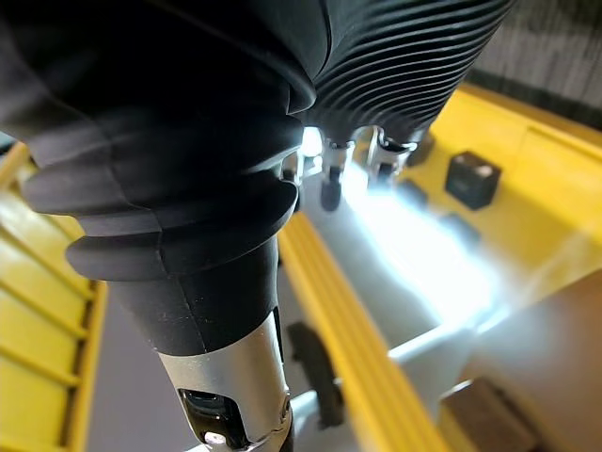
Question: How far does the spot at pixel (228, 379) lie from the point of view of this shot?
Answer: 7.0cm

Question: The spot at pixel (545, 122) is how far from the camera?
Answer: 47.7cm

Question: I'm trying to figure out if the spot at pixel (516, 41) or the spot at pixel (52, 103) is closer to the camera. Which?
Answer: the spot at pixel (52, 103)

